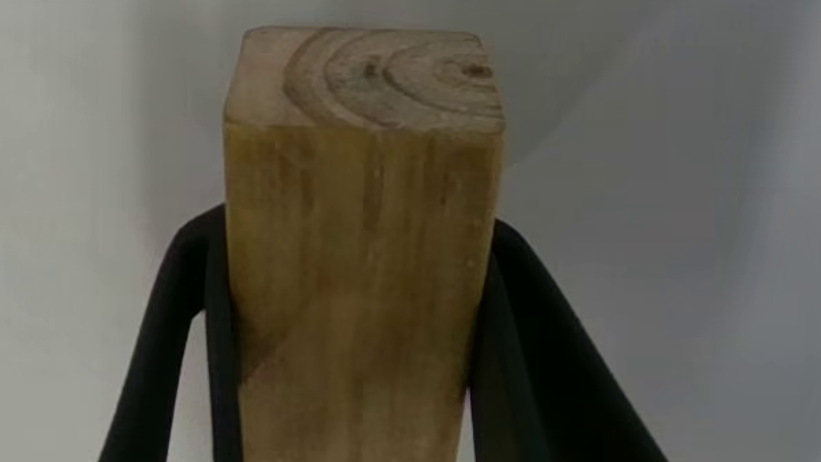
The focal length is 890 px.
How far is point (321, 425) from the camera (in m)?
0.114
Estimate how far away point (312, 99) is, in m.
0.097
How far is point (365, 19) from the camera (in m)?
0.119
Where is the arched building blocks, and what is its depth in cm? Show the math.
Pixel: (363, 305)
Endpoints: (228, 267), (485, 278)
Span in the image = √((485 − 228)² + (278 − 267)²) = 257 px
Actual span ≈ 2.9 cm
Distance = focal length × actual span / span in the image = 890 × 2.9 / 257 = 10.0 cm
